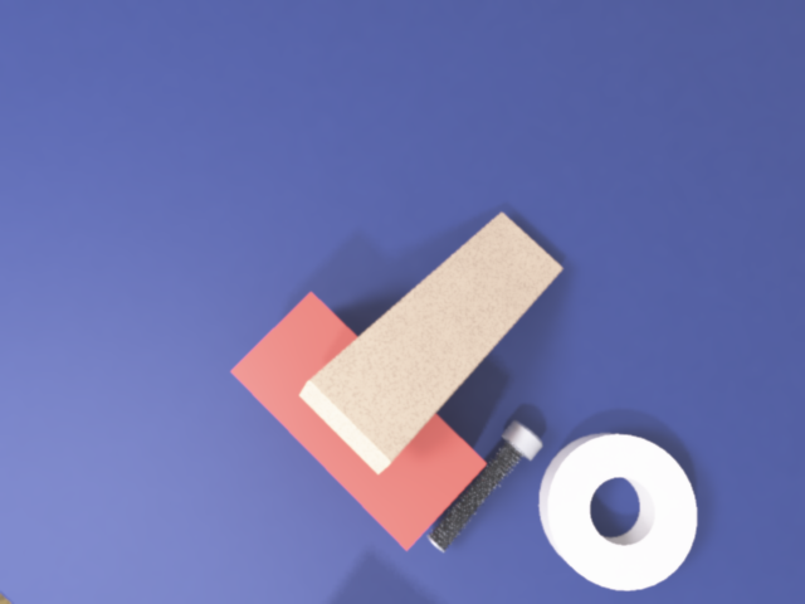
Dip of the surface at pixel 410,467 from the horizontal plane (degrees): 0
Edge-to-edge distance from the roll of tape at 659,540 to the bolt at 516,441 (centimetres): 1.1
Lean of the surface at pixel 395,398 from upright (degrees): 59
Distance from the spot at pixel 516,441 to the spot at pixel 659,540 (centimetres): 8.1
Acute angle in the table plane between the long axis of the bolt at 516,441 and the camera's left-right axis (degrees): 49
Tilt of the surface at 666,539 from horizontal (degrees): 0
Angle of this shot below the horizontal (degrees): 80
